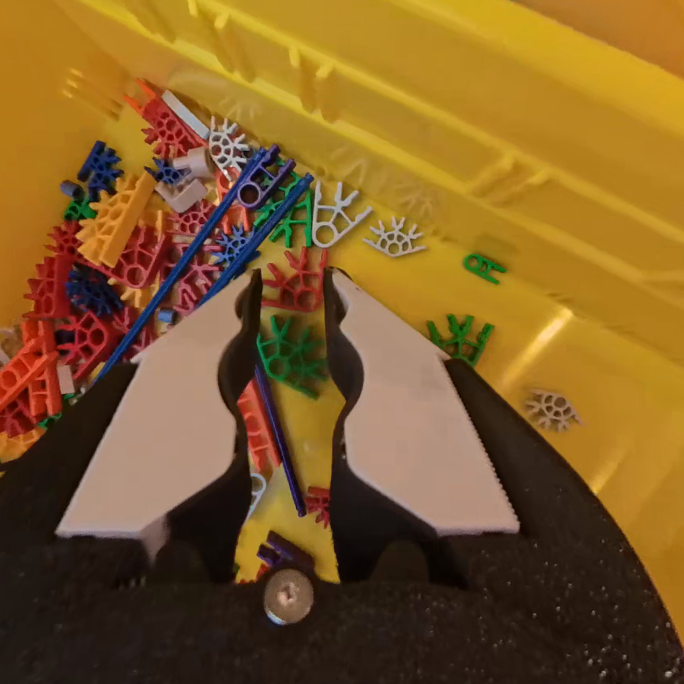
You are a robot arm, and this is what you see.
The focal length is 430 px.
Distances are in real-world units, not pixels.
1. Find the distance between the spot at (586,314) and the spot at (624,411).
~3.9 cm.
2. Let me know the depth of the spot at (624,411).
~16.8 cm.
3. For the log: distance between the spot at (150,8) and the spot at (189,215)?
~7.1 cm.
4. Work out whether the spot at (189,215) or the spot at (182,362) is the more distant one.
The spot at (189,215).
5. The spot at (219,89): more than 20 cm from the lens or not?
No.
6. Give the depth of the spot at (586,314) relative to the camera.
~16.1 cm.
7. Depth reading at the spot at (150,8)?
~9.3 cm.
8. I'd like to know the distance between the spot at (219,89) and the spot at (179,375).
~8.7 cm.
